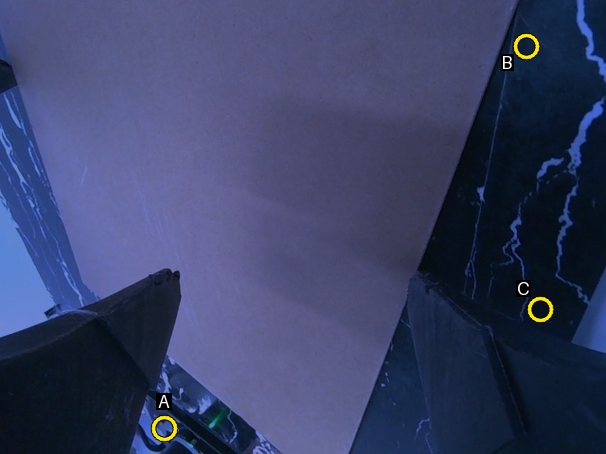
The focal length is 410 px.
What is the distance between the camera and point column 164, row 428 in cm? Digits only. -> 44.4
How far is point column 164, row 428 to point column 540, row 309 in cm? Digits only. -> 43.4
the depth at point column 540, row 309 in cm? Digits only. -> 13.0
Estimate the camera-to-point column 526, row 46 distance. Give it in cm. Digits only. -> 10.1
